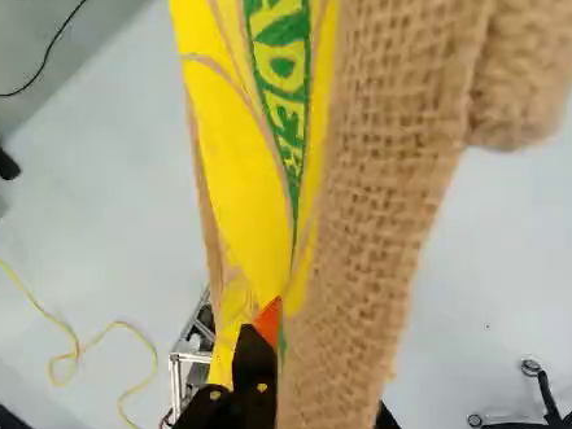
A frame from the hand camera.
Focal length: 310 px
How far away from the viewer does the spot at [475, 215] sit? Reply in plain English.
Relative to the camera, the spot at [475, 215] sits at a depth of 121 centimetres.

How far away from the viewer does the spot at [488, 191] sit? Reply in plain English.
Relative to the camera, the spot at [488, 191] sits at a depth of 119 centimetres.

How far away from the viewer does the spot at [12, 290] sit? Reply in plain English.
Relative to the camera, the spot at [12, 290] sits at a depth of 130 centimetres.

